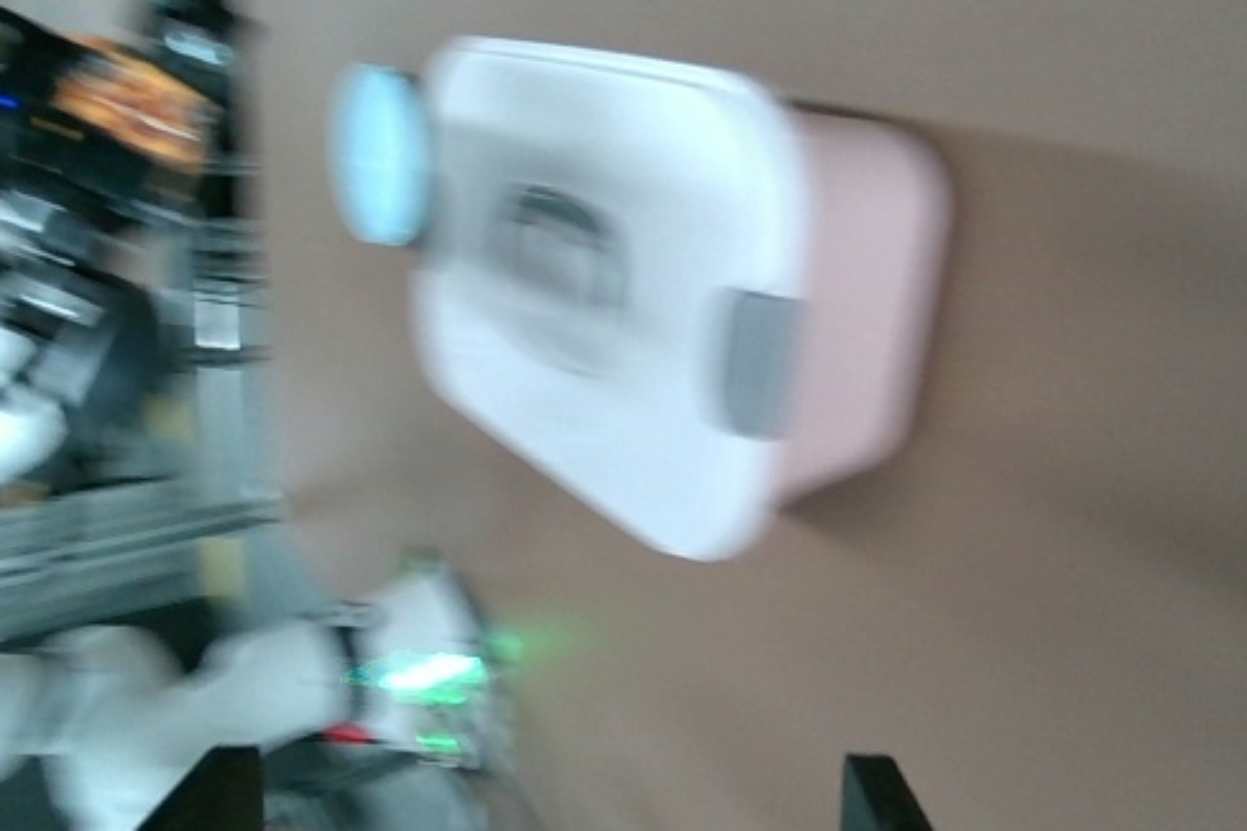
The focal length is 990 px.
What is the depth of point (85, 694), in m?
0.892
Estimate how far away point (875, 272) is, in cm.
48.3
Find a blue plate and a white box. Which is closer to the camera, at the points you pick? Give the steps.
Blue plate: at (379, 157), depth ≈ 104.5 cm
White box: at (647, 323), depth ≈ 49.1 cm
Depths: 49.1 < 104.5
Closer: white box
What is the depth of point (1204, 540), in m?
0.437
